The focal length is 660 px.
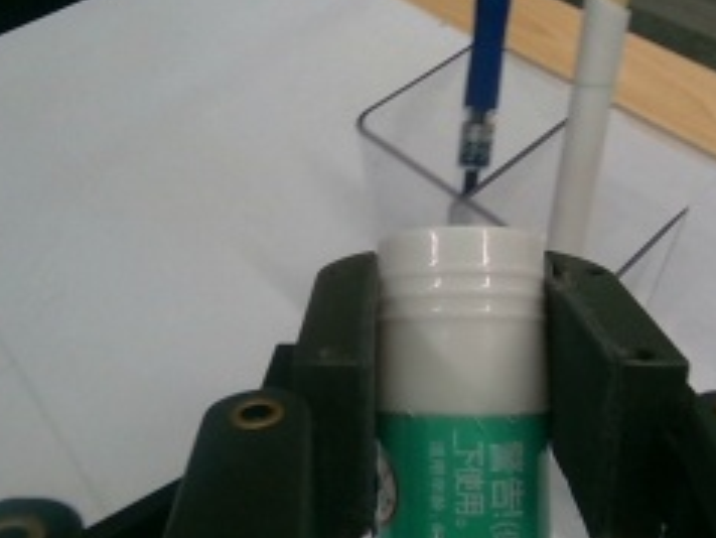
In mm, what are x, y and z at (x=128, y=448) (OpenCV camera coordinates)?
(-85, 67, 248)

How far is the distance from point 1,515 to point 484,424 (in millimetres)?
56

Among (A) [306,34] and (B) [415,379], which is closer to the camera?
(B) [415,379]

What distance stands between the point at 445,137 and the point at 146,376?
0.494 feet

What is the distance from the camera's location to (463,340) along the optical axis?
89 millimetres

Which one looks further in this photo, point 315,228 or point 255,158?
point 255,158

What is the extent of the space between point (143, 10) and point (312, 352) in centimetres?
42.9

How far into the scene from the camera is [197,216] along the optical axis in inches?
12.60

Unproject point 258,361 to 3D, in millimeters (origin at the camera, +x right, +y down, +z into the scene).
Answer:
(-39, 37, 266)

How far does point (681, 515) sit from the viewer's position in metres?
0.069

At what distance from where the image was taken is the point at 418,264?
3.69 inches

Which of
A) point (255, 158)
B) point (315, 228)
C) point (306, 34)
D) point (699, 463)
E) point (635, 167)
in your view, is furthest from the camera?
point (306, 34)

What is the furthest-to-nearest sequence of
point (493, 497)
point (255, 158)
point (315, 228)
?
1. point (255, 158)
2. point (315, 228)
3. point (493, 497)

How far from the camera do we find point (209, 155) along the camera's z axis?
34.8cm

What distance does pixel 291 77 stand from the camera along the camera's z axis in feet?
1.265

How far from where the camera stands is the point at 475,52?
0.209 meters

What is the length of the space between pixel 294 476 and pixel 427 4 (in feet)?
1.482

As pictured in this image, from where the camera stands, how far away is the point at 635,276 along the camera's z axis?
18.8cm

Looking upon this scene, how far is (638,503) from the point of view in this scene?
0.244 ft

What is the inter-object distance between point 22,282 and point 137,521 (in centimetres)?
26.7

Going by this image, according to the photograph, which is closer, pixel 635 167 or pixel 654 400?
pixel 654 400

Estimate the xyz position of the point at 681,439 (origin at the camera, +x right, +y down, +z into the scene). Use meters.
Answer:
(0.036, 0.019, 0.069)

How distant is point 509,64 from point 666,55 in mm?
247
